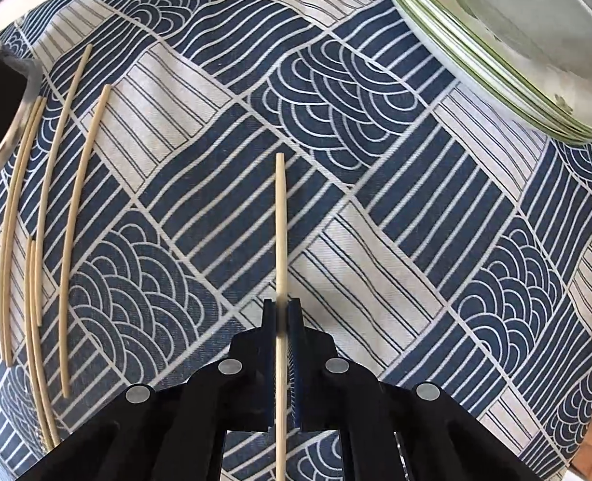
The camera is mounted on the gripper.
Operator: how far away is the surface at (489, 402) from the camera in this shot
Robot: 12.9 centimeters
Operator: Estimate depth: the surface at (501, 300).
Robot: 13.4 centimeters
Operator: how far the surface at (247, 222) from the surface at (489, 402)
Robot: 17.3 centimeters
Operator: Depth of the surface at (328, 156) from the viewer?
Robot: 13.8 centimeters
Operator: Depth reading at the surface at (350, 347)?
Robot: 13.0 centimeters
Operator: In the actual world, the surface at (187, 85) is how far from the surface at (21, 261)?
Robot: 15.4 centimeters
